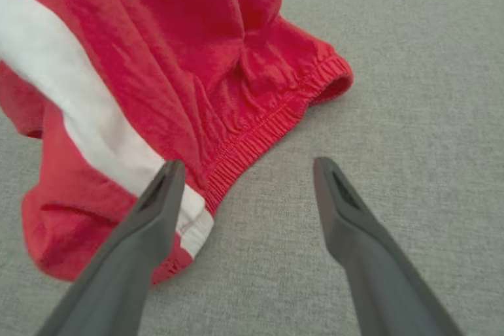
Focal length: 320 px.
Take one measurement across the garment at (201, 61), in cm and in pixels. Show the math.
Physical size ~ 16.8 cm
Opposite edges: (8, 117), (306, 32)
Size in the image = sqrt((306 - 8)**2 + (117 - 32)**2) = 310 px
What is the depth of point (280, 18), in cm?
20.5
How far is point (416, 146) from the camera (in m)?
0.180
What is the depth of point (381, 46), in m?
0.242
